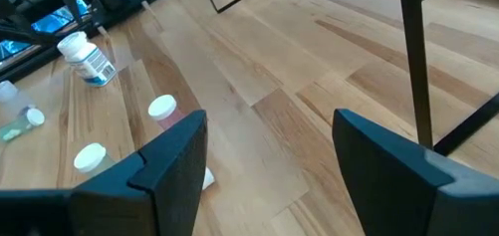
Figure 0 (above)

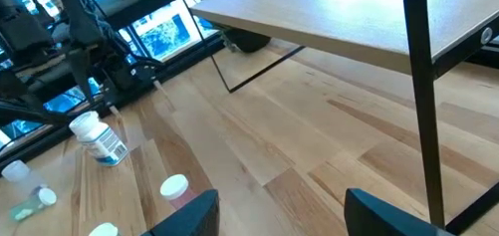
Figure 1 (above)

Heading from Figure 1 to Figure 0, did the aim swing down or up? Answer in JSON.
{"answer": "down"}
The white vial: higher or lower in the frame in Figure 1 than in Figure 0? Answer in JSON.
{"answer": "lower"}
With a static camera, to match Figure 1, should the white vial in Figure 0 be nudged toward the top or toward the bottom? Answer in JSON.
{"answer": "toward the bottom"}
